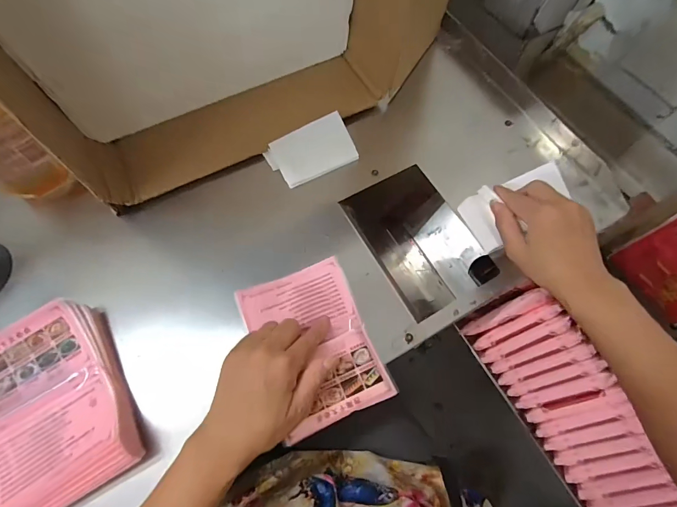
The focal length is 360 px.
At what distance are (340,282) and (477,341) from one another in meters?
0.215

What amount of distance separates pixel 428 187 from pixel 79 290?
497 millimetres

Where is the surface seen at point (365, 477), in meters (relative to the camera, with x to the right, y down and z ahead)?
(0.028, 0.239, 0.386)

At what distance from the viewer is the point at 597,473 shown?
420 millimetres

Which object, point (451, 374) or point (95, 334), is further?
point (451, 374)

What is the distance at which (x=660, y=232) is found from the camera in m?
0.471

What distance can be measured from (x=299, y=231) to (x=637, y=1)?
78.8cm

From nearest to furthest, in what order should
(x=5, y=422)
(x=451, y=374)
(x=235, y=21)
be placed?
(x=5, y=422) < (x=235, y=21) < (x=451, y=374)

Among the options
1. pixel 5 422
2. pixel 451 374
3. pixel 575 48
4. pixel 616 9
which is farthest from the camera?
pixel 451 374

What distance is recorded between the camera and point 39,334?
0.362 m

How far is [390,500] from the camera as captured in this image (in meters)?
0.353

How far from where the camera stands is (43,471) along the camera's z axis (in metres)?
0.316

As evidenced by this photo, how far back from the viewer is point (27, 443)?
0.330 meters

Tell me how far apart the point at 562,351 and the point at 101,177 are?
23.26 inches

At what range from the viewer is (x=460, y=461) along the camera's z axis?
3.256 ft

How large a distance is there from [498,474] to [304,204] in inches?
35.35

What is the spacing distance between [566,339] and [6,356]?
604 millimetres

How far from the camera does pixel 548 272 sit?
1.132 feet

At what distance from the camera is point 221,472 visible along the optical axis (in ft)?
0.940

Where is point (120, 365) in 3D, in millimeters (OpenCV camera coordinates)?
(-226, 116, 373)

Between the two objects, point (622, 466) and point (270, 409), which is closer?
point (270, 409)

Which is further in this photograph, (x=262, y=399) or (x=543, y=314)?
(x=543, y=314)

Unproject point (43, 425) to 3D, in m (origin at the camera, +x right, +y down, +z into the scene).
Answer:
(-0.275, 0.161, 0.337)
